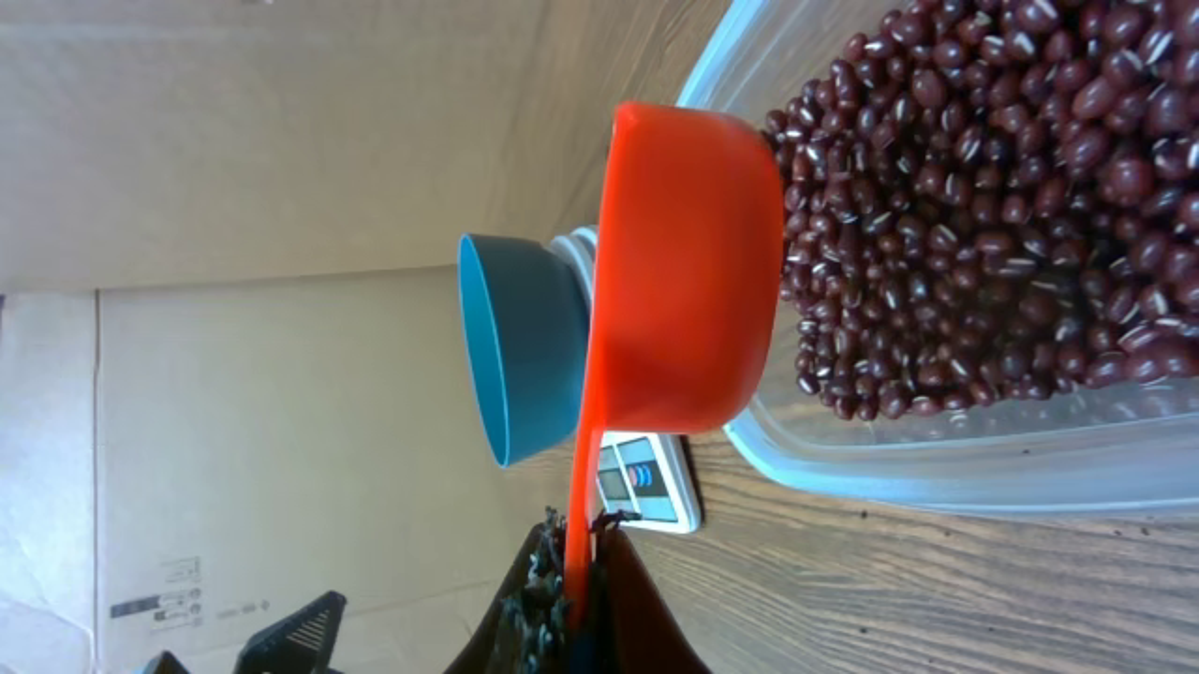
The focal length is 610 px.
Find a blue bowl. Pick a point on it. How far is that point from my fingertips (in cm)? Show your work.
Where the fingertips would meet: at (593, 557), depth ≈ 9.5 cm
Blue bowl: at (521, 298), depth ≈ 36.7 cm
Forward = object depth - fingertip depth = 36.7 - 9.5 = 27.2 cm
Right of the fingertips ≈ -4.3 cm
Down from the fingertips ≈ -5.6 cm
Total distance = √(forward² + right² + down²) = √(27.2² + (-4.3)² + (-5.6)²) = 28.1 cm
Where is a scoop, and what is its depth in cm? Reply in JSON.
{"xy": [688, 251], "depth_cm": 8.8}
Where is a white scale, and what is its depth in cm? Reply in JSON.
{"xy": [643, 478], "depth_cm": 40.3}
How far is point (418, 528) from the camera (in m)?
1.13
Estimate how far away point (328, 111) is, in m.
0.62
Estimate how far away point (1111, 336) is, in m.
0.12
